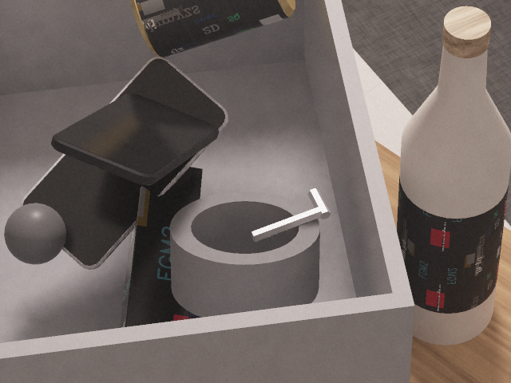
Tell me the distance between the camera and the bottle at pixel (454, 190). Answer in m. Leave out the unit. 1.26
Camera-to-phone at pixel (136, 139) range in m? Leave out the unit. 1.31
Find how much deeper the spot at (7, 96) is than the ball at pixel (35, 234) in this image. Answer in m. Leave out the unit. 0.22
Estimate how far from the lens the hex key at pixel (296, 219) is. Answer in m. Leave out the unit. 1.31
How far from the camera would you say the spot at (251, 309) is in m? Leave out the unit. 1.29
